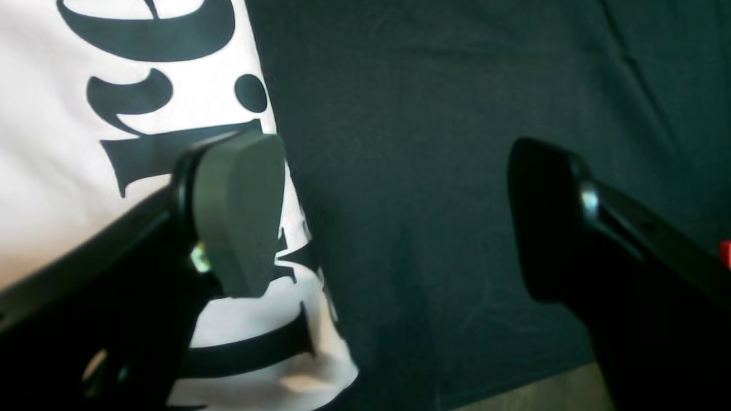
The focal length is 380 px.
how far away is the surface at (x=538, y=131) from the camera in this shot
24.2 cm

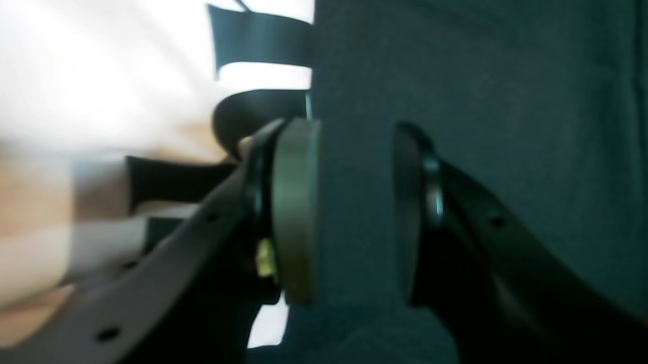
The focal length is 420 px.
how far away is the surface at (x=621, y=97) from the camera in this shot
23.2 cm

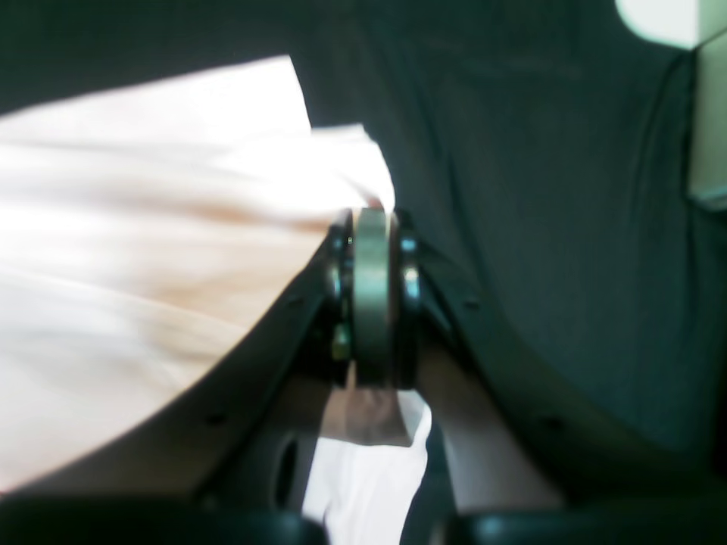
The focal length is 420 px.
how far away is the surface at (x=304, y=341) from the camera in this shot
7.6 cm

